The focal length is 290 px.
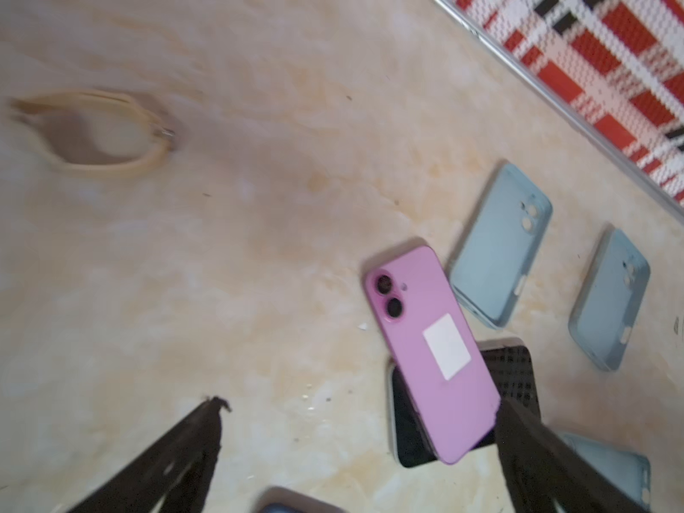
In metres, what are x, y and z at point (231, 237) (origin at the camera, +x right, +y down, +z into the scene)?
(-0.074, -0.012, 0.202)

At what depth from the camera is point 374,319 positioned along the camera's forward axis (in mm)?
227

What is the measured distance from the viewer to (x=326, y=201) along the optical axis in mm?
227

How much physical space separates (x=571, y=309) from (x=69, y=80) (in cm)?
45.5

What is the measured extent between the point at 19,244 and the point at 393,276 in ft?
0.74

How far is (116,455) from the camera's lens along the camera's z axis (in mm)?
169

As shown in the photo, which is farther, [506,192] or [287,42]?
[506,192]

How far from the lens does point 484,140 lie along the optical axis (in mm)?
290

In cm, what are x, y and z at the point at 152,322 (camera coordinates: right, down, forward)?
(-11.3, 3.7, 18.2)

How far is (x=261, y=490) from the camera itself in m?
0.19

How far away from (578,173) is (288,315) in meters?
0.37

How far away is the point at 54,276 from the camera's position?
17.2cm

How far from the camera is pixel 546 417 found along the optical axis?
0.871ft

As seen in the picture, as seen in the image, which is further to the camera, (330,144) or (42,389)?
(330,144)

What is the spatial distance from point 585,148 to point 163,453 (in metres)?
0.47

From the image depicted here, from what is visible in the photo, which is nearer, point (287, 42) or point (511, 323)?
point (287, 42)

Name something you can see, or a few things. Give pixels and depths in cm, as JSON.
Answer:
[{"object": "pink phone", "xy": [431, 355], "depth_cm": 22.2}, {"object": "black phone", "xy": [515, 369], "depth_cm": 25.2}]

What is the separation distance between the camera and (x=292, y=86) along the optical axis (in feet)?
0.76
